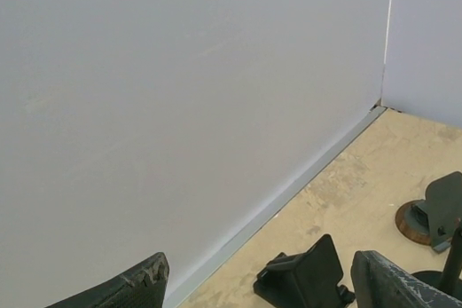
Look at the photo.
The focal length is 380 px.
Is the small black phone stand near (299, 279) within a radius of 20 cm around the gripper fingertips? Return JSON.
Answer:
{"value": false}
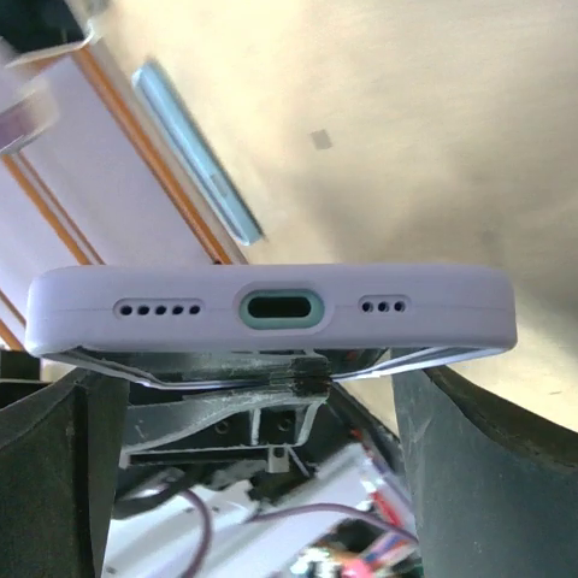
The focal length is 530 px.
Is the phone near (201, 325) within a radius of 4 cm around the gripper fingertips? Return JSON.
Answer:
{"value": false}
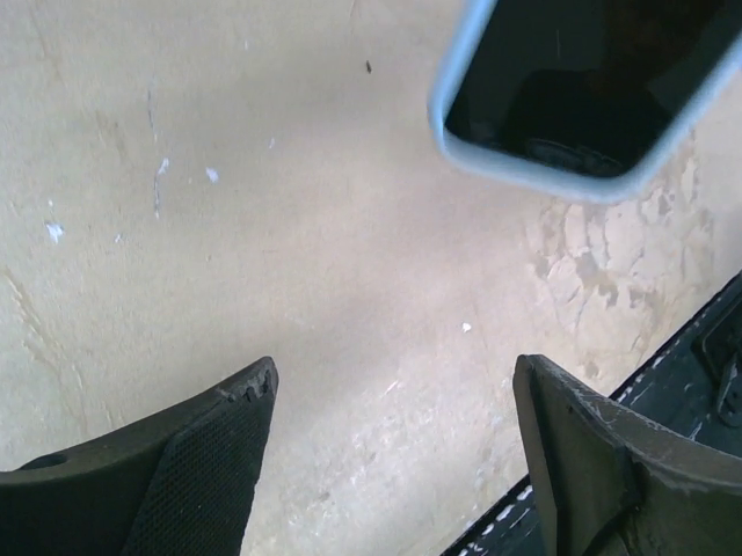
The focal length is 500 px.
Is the light blue case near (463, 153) within a radius of 3.3 cm around the gripper fingertips? Return JSON.
Answer:
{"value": false}
